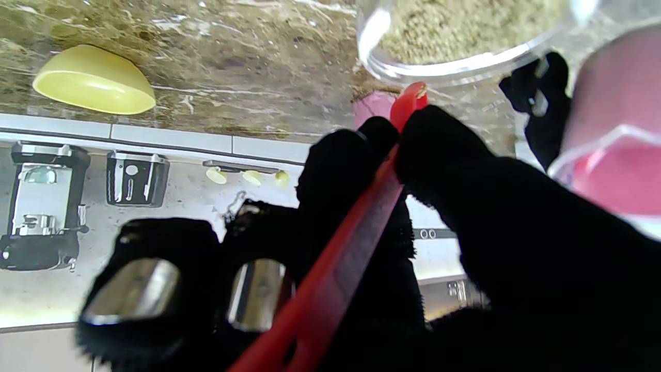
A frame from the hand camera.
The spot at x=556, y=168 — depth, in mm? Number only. 121
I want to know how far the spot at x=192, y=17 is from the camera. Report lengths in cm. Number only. 22.3
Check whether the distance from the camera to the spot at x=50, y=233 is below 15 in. No
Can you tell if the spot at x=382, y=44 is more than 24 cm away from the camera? No
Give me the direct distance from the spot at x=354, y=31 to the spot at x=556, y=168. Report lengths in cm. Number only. 19.1
